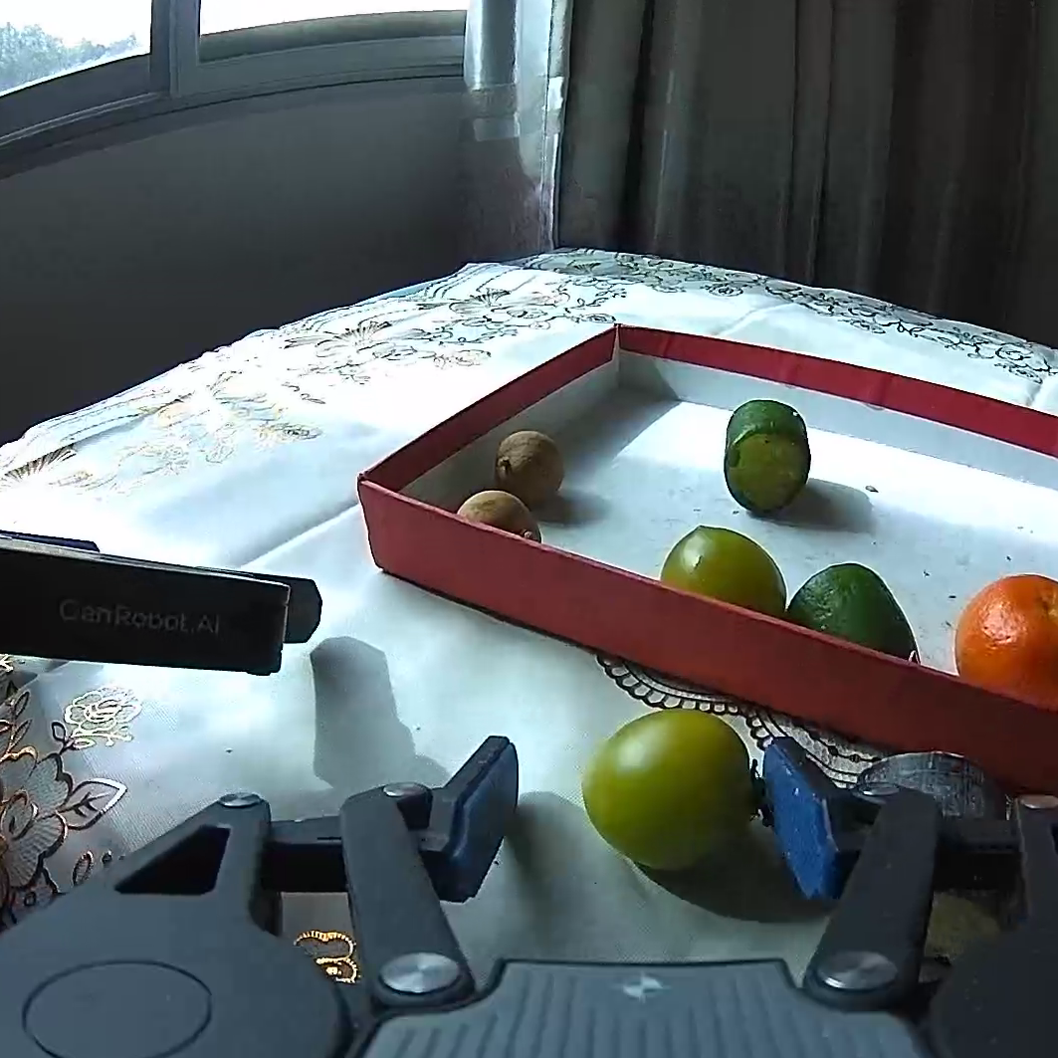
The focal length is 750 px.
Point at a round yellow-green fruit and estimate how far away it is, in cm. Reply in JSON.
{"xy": [670, 789], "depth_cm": 13.2}
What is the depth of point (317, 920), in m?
0.13
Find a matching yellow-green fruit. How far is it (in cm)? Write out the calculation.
Position in the image: (723, 570)
Edges: (671, 549), (784, 582)
Apparent span = √((784 − 671)² + (582 − 549)²) = 118 px
Actual span ≈ 3.1 cm
Distance from the camera = focal length × actual span / apparent span = 750 × 3.1 / 118 = 19.7 cm
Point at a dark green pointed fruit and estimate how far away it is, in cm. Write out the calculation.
Position in the image: (852, 610)
Edges: (801, 585), (908, 621)
Apparent span = √((908 − 801)² + (621 − 585)²) = 113 px
Actual span ≈ 3.0 cm
Distance from the camera = focal length × actual span / apparent span = 750 × 3.0 / 113 = 19.9 cm
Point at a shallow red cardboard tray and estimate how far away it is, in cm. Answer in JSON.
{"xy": [847, 680], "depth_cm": 17.1}
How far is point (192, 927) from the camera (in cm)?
5.6
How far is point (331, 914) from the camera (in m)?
0.13
